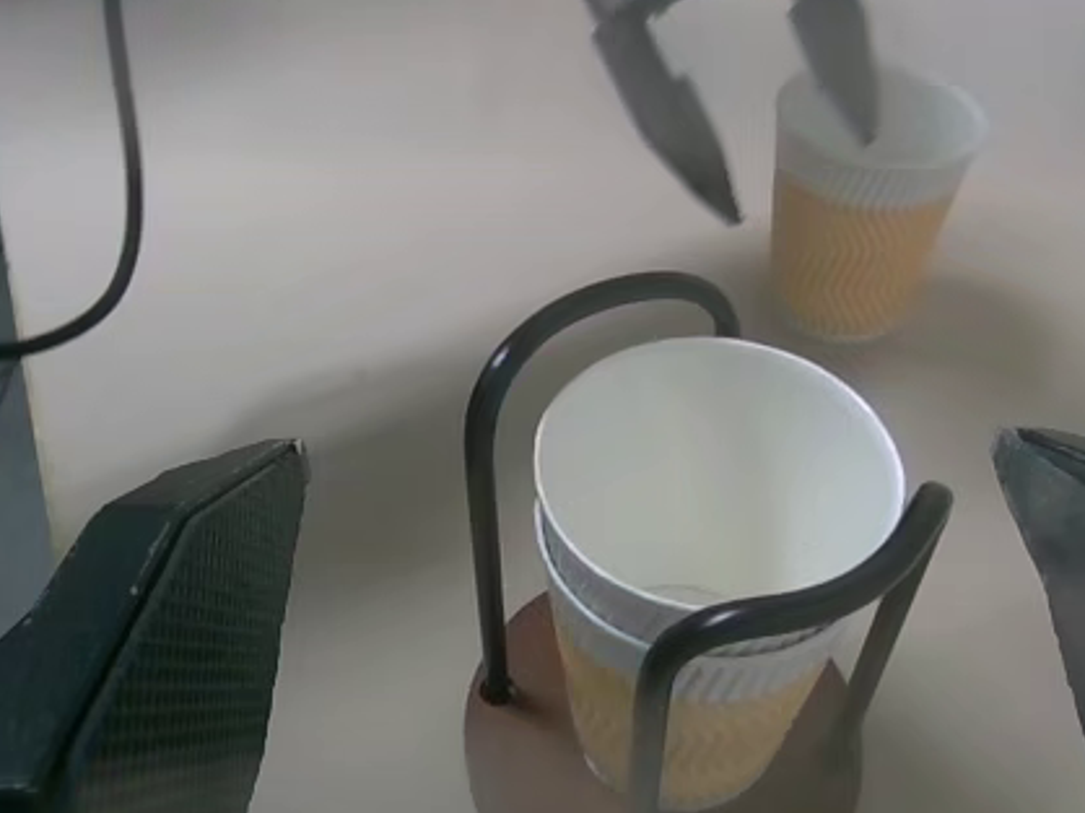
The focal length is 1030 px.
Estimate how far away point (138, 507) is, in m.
0.076
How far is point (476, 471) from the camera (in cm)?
22.9
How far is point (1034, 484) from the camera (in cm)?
9.5
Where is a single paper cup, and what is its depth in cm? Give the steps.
Pixel: (865, 203)
Opposite edges: (772, 199), (948, 206)
Span in the image = √((948 - 772)² + (206 - 199)²) = 176 px
Actual span ≈ 6.1 cm
Depth = focal length · actual span / span in the image = 1030 · 6.1 / 176 = 35.7 cm
